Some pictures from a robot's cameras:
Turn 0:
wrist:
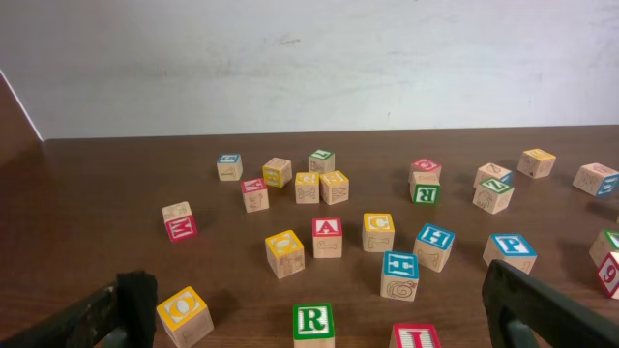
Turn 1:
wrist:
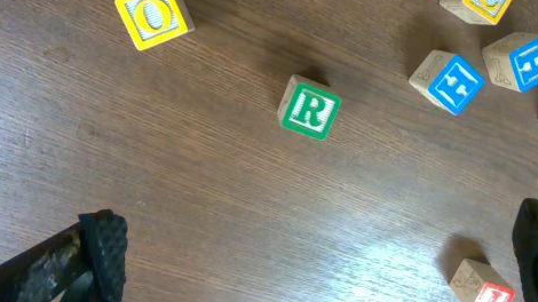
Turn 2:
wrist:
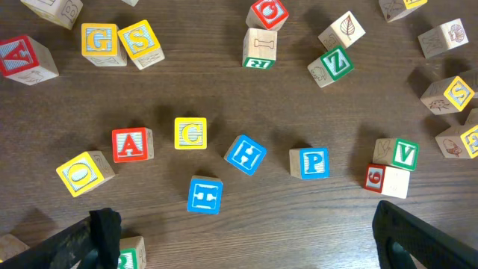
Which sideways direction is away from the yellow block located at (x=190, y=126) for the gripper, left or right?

Right.

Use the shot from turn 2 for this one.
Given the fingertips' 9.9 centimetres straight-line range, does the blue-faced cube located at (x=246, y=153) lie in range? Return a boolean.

False

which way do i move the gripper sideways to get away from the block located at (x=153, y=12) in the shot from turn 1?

Right.

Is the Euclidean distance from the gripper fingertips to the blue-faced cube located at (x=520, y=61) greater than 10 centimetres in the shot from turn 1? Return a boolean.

True

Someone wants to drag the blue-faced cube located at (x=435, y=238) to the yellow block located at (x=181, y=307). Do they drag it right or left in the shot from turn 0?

Left.

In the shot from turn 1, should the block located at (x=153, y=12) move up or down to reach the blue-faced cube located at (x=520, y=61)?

Down.

